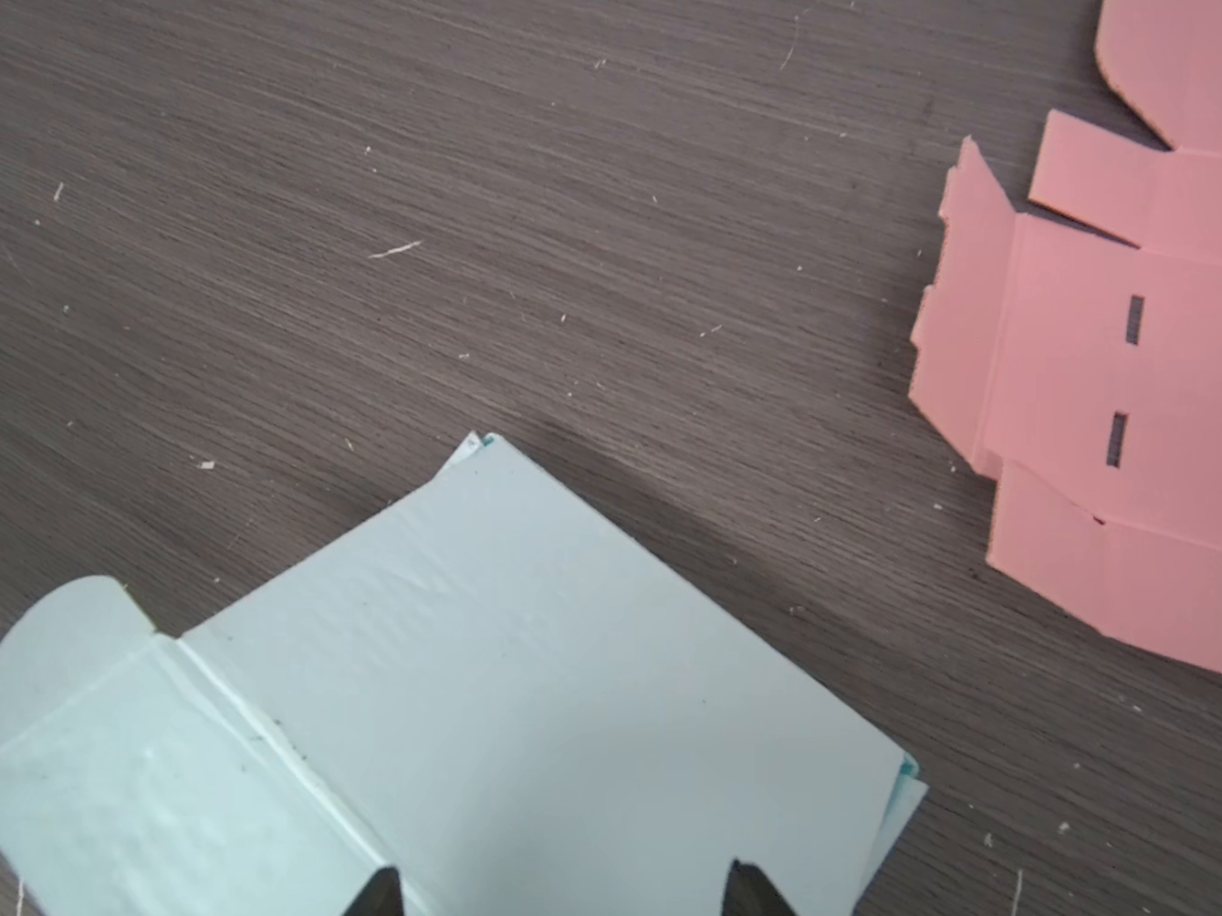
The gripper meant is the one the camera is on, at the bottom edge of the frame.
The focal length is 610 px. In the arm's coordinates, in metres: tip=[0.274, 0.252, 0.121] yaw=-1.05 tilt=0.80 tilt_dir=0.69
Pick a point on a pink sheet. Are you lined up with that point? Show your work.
Pink sheet: at (1213, 390)
Going straight down, the gripper lands at: (583, 869)
Gap right in the picture ≈ 0.201 m
Gap up in the picture ≈ 0.126 m
Picture right, in the arm's axes = (cos(yaw), sin(yaw)) = (cos(-1.05), sin(-1.05)) = (0.498, -0.867)
Picture up, in the arm's axes = (-sin(yaw), cos(yaw)) = (0.867, 0.498)
Move = gap right × picture right + gap up × picture up = 0.201 × (0.498, -0.867) + 0.126 × (0.867, 0.498) = (0.209, -0.112) m
Target = tip + move = (0.274, 0.252) + (0.209, -0.112) = (0.483, 0.140) m
Length of the move = √(0.209² + (-0.112)²) = 0.237 m
Lined up (within 0.02 m)? 0.237 ≥ 0.02, so no
